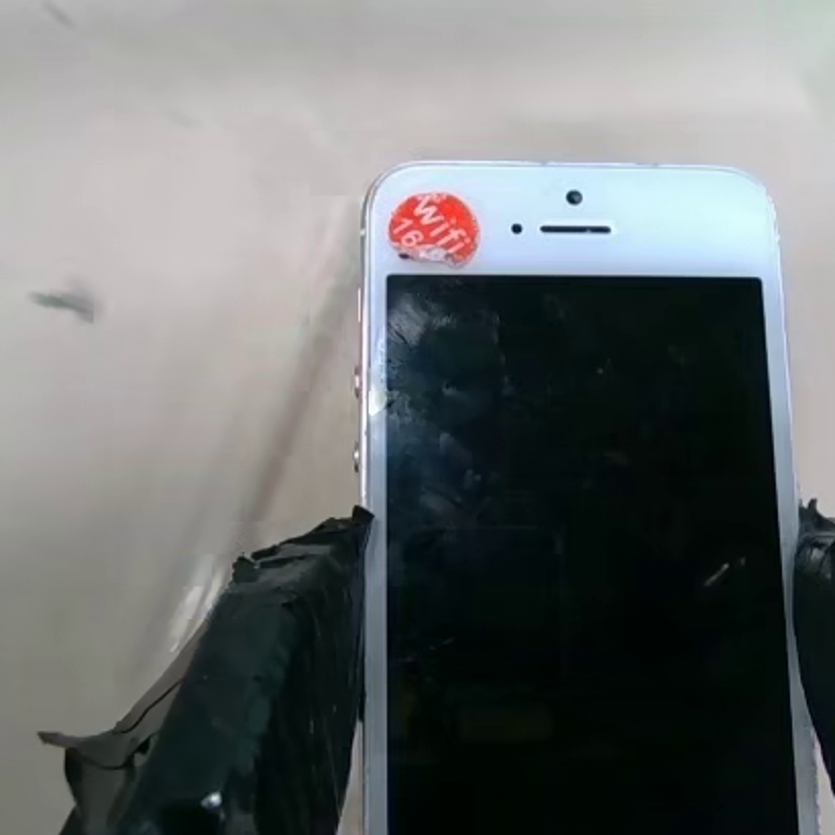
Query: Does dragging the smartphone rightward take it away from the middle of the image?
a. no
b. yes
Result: b. yes
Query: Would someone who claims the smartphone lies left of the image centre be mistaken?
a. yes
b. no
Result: a. yes
